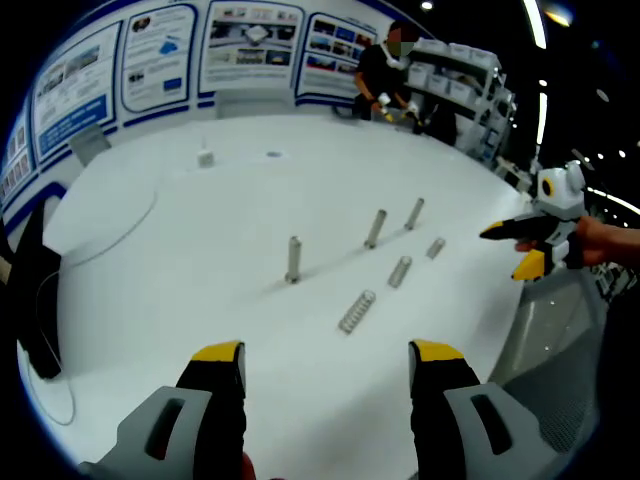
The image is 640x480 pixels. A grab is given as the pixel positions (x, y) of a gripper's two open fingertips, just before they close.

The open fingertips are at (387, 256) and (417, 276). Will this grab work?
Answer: Yes

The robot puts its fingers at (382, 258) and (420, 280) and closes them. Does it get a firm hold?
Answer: Yes

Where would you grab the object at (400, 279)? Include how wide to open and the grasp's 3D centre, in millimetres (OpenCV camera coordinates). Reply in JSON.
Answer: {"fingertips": [[387, 264], [412, 279]], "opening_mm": 39, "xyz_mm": [99, 35, 260]}

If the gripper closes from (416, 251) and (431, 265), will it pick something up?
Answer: No

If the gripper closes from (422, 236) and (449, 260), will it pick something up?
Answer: Yes

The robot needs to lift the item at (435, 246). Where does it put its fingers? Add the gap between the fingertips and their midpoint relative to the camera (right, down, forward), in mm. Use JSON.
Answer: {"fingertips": [[426, 241], [444, 256]], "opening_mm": 38, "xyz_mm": [180, 6, 310]}

